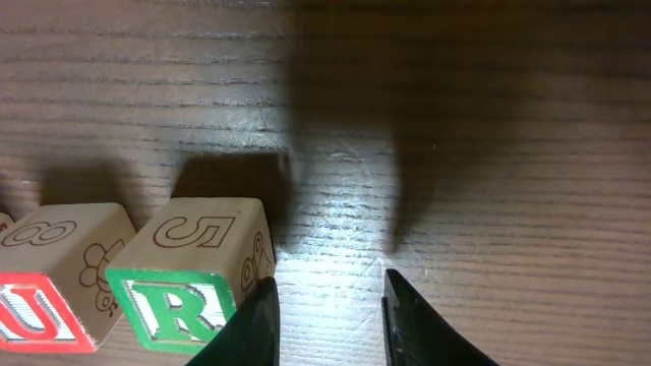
Vertically, in the tool's frame, how far is it from the tool tip's line to the green-faced cube at pixel column 190, row 265?
up 2.2 cm

my fingertips and the green block, less than 9.3 cm apart? Return a boolean.
true

quick check: the green-faced cube at pixel column 190, row 265 left or right of the tool tip
left

